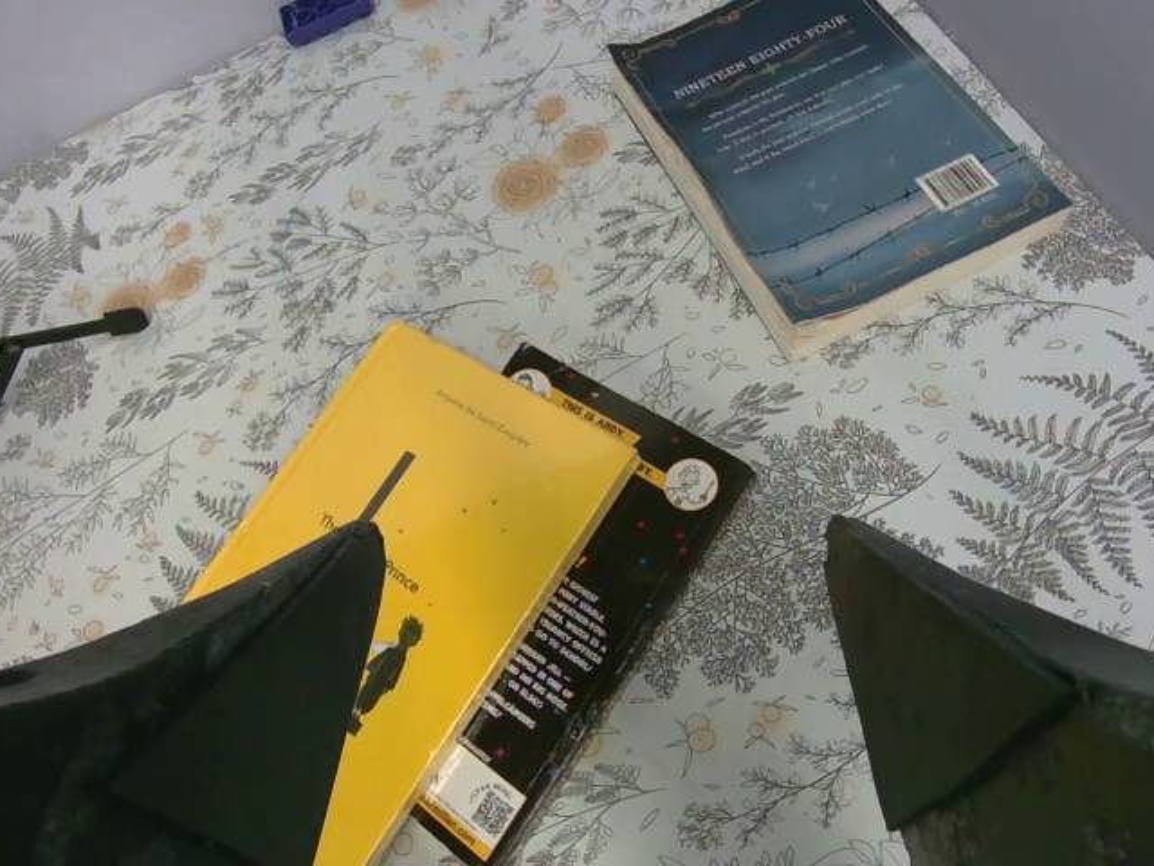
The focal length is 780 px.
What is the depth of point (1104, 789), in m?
0.066
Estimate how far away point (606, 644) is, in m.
0.321
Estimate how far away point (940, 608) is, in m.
0.099
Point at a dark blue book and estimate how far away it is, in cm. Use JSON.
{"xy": [835, 163], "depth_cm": 38.3}
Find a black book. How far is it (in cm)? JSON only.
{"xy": [610, 560], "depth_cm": 33.2}
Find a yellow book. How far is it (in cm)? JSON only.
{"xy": [430, 578], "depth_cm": 33.3}
